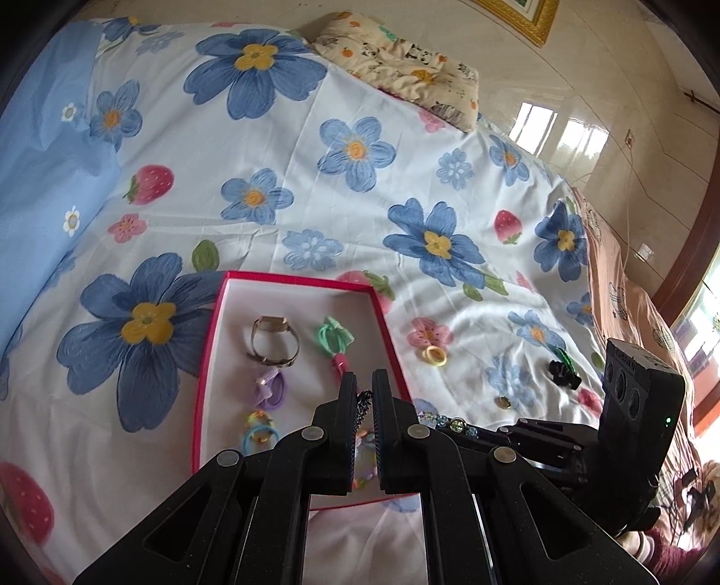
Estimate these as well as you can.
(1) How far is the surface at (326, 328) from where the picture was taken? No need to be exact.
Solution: 0.34 meters.
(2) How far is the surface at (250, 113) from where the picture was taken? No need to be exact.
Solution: 0.40 meters.
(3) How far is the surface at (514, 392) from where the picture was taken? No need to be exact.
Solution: 0.39 meters.
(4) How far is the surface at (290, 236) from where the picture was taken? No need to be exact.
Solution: 0.48 meters.
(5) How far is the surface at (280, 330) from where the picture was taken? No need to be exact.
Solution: 0.32 meters.
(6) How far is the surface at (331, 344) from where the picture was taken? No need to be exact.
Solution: 0.33 meters.
